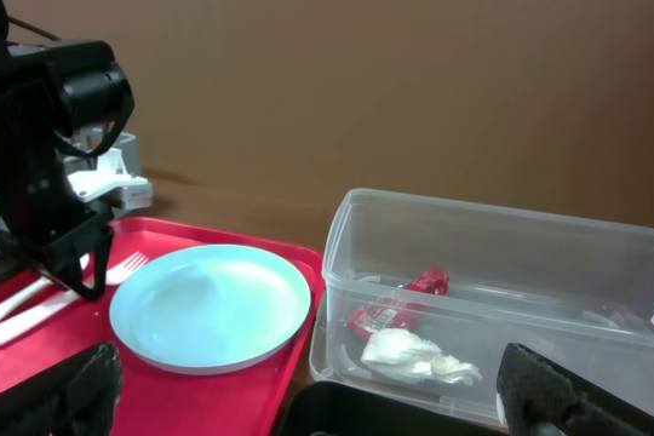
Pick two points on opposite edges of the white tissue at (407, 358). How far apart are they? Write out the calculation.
True size: about 7.0 cm
Opposite edges: (369, 340), (457, 382)
Size in pixels = sqrt((457 - 369)^2 + (382 - 340)^2) = 98 px
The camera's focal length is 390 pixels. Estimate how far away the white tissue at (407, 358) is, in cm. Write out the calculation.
Distance = focal length * true size / size in pixels = 390 * 7.0 / 98 = 27.9 cm
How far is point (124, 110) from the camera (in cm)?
32.3
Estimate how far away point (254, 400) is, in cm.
29.6
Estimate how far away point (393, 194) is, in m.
0.417
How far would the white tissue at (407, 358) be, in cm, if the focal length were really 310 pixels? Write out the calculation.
Distance = focal length * true size / size in pixels = 310 * 7.0 / 98 = 22.1 cm
